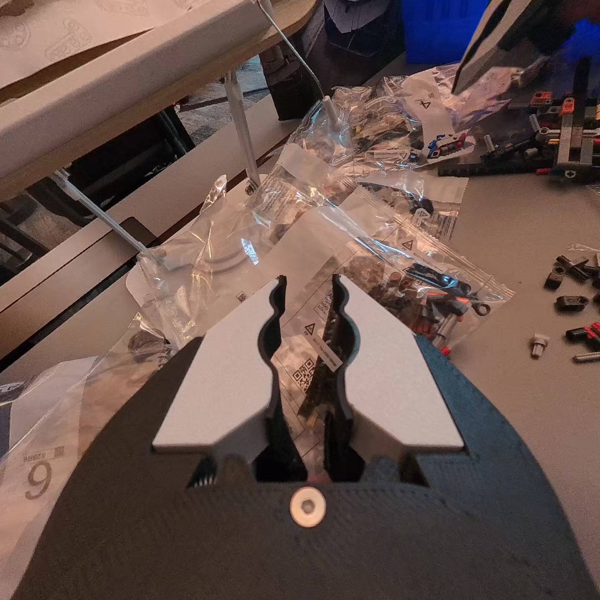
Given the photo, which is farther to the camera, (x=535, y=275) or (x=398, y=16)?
(x=398, y=16)

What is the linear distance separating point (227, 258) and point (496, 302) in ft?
0.818

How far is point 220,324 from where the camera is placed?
101 millimetres

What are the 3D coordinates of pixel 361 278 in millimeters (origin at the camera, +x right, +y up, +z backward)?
(41, 14, -191)

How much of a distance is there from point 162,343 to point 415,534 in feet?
0.787

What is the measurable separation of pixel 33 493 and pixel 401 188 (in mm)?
368

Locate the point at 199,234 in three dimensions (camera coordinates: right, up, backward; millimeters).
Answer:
(-120, 78, -350)

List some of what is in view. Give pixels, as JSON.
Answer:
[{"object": "white wire-legged stand", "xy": [242, 122]}]

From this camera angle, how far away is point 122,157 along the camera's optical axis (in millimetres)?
1058

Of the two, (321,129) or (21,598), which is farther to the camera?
(321,129)

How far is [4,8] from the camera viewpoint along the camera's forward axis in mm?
151

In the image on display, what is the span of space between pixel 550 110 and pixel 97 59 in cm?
35.3

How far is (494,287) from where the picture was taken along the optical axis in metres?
0.203

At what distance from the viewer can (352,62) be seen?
0.445 m

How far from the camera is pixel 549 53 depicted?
268 mm

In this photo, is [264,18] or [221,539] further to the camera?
[264,18]

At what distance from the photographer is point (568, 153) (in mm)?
239

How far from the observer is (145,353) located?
22.7 centimetres
